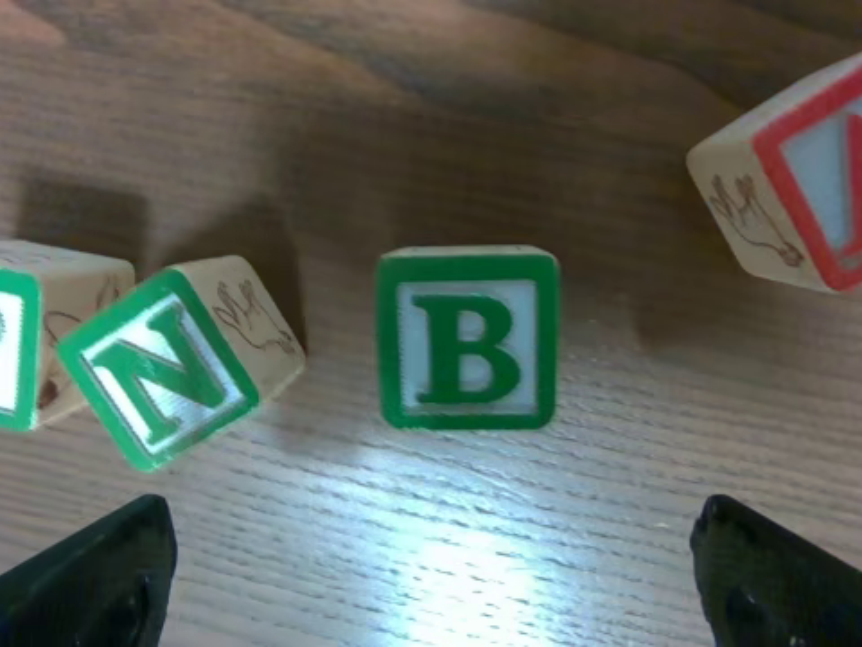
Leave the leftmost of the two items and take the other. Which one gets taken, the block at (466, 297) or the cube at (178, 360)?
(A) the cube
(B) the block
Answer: B
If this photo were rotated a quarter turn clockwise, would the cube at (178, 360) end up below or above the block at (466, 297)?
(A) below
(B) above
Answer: B
